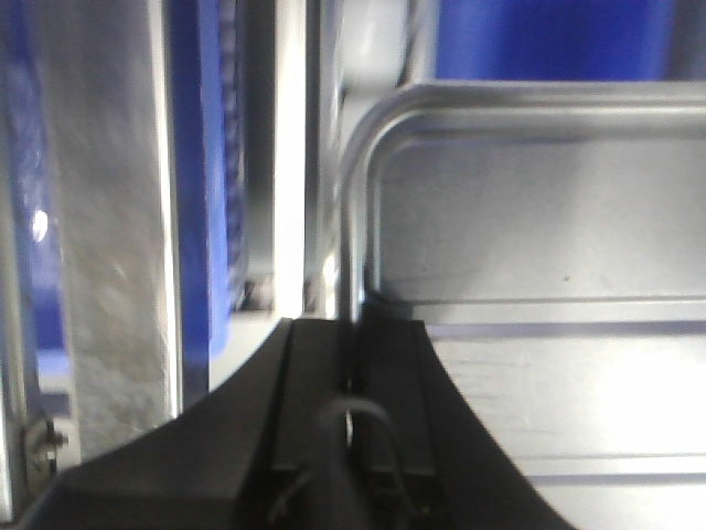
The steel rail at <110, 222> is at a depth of 168mm.
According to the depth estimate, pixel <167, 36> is 165mm from the camera.
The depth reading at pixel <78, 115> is 162mm.
